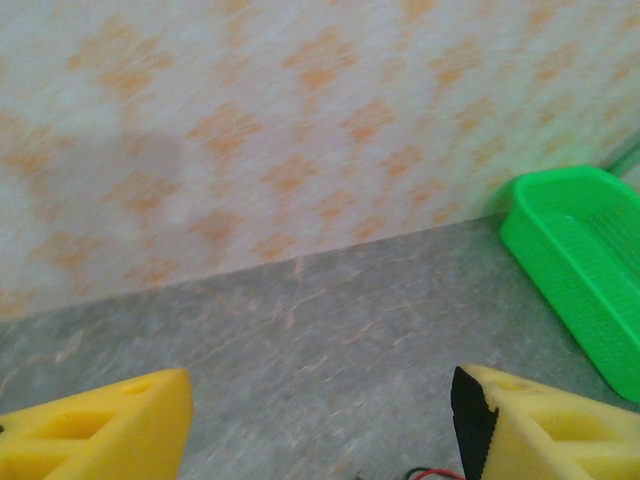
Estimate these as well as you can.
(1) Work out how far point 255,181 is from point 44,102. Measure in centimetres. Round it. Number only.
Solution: 18
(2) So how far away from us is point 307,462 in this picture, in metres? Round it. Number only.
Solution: 0.40
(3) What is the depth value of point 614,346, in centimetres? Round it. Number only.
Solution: 50
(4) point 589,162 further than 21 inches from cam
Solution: yep
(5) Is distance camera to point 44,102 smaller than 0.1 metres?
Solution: nope
